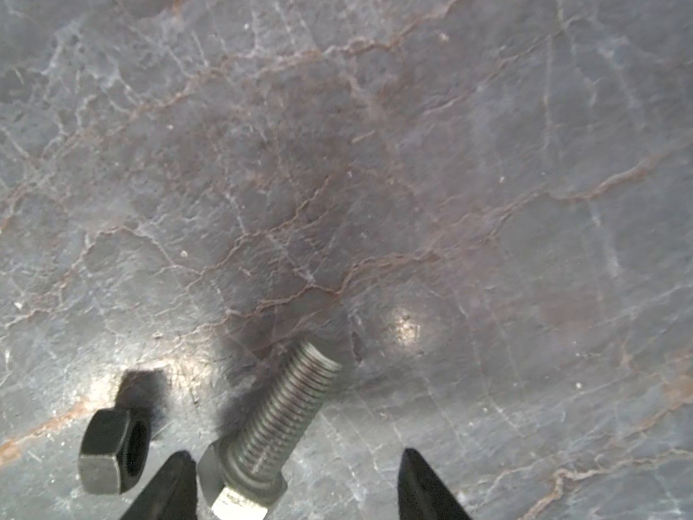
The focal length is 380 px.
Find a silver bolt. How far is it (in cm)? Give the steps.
Position in the image: (241, 479)
Edge pixels: (214, 512), (332, 357)
Size in the image = √((332 − 214)² + (512 − 357)²) = 195 px
Physical size ≈ 5.1 cm
Distance from the camera = focal length × physical size / size in the image = 380 × 5.1 / 195 = 9.9 cm
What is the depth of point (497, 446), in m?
0.124
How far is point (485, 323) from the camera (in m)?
0.114
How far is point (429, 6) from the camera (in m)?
0.094
